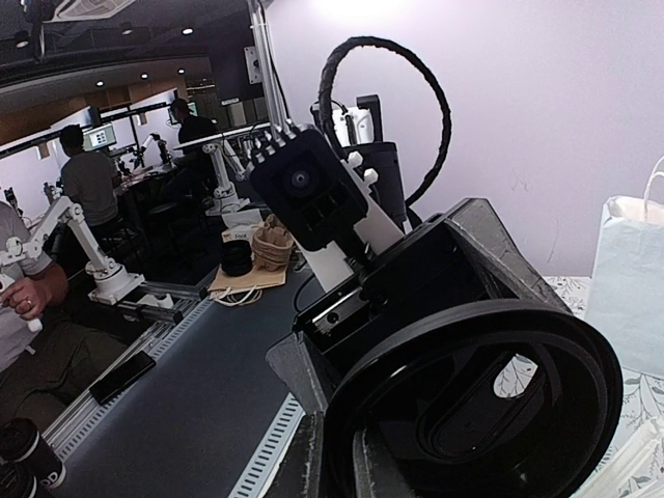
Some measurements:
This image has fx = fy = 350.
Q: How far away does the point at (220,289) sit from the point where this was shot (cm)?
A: ~90.4 cm
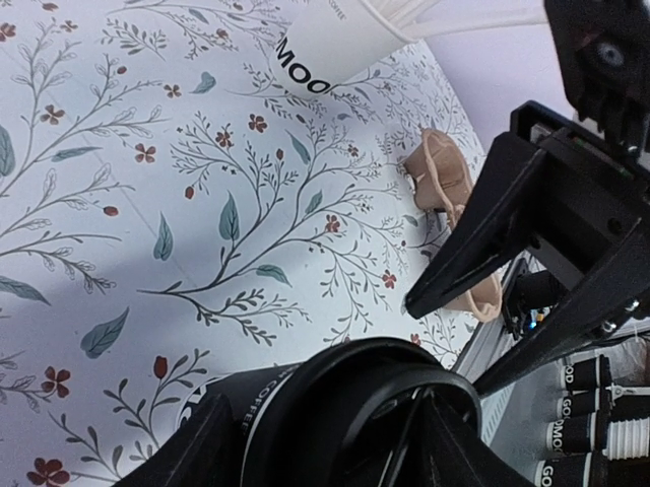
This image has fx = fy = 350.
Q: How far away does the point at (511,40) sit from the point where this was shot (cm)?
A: ~55.9 cm
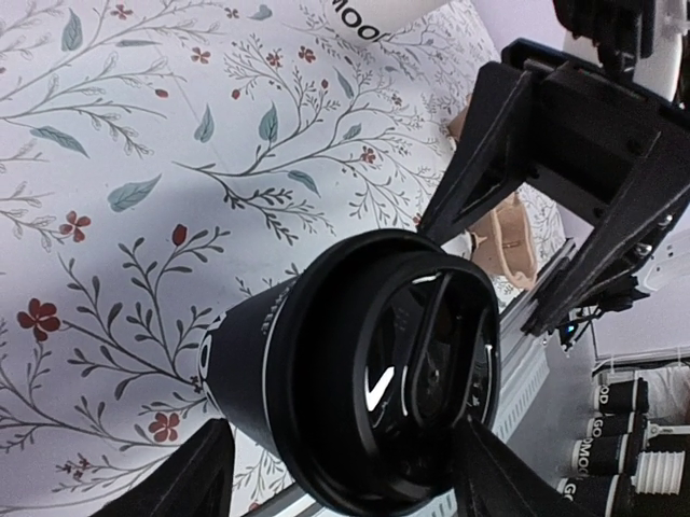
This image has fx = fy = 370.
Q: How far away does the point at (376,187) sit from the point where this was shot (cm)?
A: ~28.1 cm
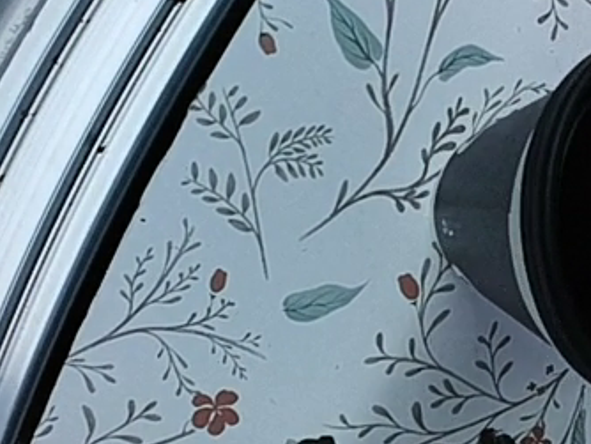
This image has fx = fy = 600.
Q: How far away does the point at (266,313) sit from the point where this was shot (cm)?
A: ~21.8 cm
